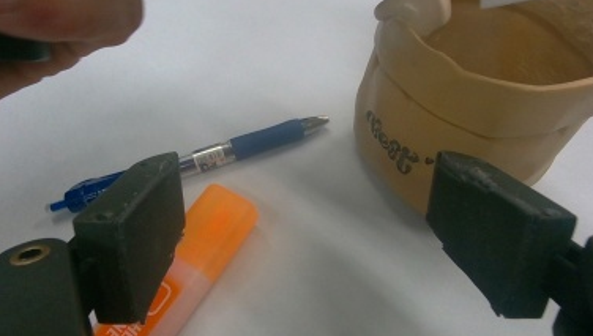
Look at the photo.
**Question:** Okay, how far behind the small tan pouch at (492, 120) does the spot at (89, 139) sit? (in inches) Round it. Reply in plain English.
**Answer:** By about 4 in.

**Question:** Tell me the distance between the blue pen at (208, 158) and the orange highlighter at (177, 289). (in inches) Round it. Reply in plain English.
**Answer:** Estimated: 3 in.

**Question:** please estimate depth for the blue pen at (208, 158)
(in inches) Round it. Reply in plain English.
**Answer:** That's 7 in.

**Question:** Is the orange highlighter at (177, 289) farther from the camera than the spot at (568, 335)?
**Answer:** Yes

